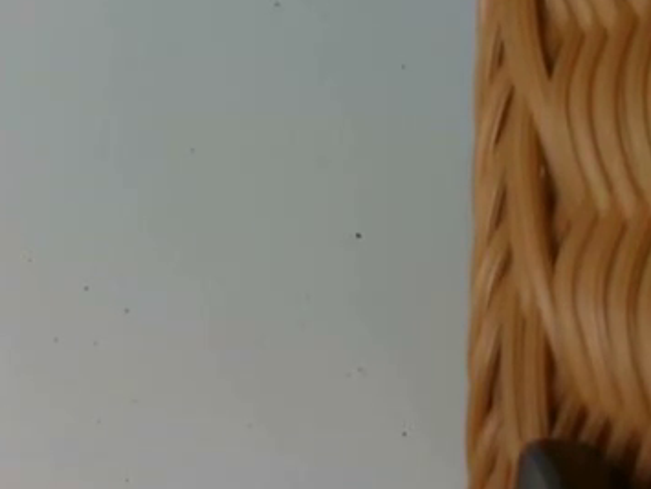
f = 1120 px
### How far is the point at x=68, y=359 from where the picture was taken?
about 24.8 cm

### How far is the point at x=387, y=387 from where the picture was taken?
about 27.2 cm

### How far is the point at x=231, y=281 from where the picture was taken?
about 26.5 cm

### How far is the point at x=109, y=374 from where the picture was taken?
about 25.1 cm

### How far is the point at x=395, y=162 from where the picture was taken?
about 28.2 cm

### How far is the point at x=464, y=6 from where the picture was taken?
about 30.0 cm

